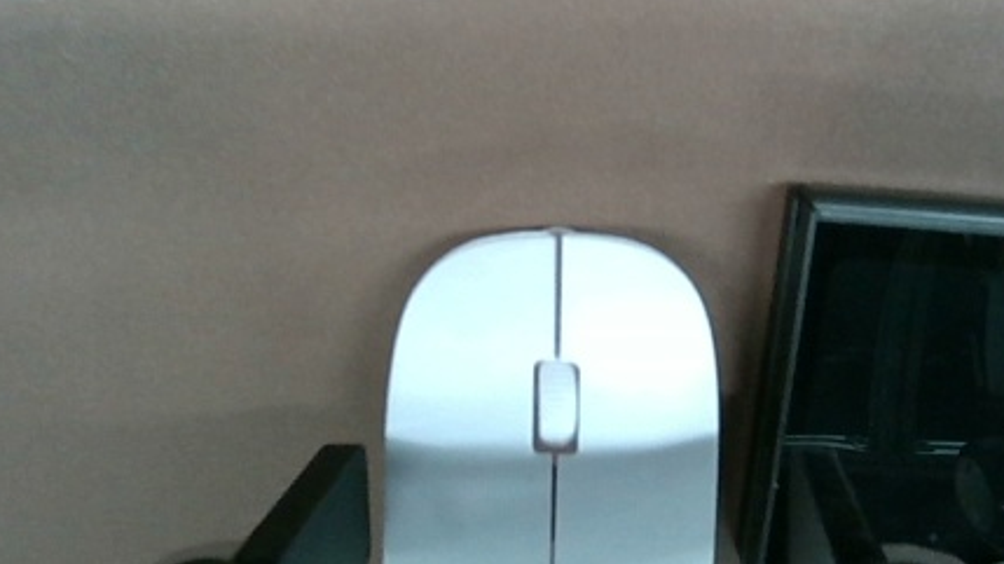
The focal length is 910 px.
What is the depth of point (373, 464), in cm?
16.6
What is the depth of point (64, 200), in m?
0.153
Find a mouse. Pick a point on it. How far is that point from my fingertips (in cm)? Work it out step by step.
Where the fingertips would meet: at (577, 514), depth ≈ 16.4 cm
Mouse: at (551, 429), depth ≈ 14.8 cm
Ahead = object depth − fingertip depth = 14.8 − 16.4 = -1.6 cm
Right of the fingertips ≈ -0.3 cm
Down from the fingertips ≈ -2.0 cm
Straight-line distance = √(ahead² + right² + down²) = √((-1.6)² + (-0.3)² + (-2.0)²) = 2.6 cm
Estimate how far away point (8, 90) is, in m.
0.149
